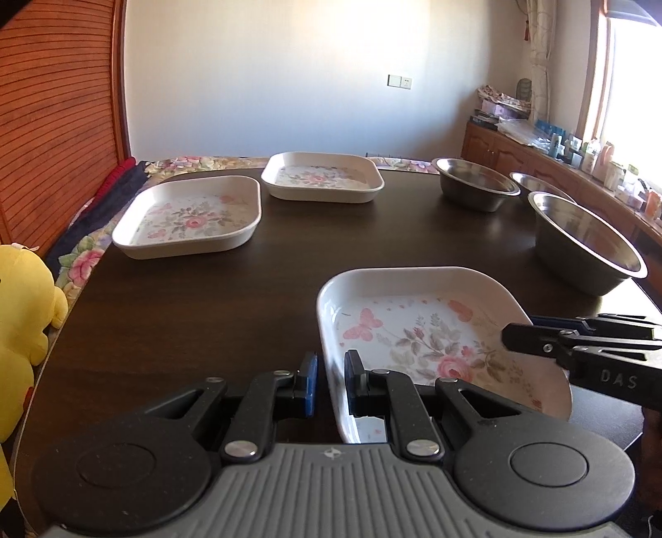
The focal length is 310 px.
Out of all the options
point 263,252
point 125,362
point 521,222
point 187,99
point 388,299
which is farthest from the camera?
point 187,99

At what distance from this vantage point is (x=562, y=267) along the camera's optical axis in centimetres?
25.4

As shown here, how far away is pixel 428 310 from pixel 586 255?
0.17 metres

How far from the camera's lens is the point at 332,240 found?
11.12 inches

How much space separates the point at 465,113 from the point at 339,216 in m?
2.24

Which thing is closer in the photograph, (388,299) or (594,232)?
(388,299)

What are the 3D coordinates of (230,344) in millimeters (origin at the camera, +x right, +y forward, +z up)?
(-64, 182, -35)

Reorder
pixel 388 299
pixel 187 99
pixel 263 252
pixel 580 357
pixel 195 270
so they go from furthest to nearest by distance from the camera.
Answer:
pixel 187 99 > pixel 263 252 > pixel 195 270 > pixel 388 299 > pixel 580 357

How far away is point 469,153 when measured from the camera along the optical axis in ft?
6.59

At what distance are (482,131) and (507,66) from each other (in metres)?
0.69

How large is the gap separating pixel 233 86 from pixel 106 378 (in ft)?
6.76

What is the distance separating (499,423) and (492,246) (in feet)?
0.94

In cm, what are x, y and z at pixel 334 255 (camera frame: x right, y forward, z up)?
(0.0, 26.5, 2.8)

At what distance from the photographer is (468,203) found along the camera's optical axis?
36.5cm

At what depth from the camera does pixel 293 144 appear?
1.94m

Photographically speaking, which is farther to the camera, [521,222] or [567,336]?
[521,222]

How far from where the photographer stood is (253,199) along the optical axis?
0.33 meters

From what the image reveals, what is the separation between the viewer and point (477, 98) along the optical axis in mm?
1818

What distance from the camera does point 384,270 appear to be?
20.6 centimetres

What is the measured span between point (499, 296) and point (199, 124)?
7.026ft

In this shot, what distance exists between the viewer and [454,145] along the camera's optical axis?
6.781ft

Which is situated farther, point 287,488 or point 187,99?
point 187,99

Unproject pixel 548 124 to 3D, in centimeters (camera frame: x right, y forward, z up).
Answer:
(140.3, 143.6, 107.1)
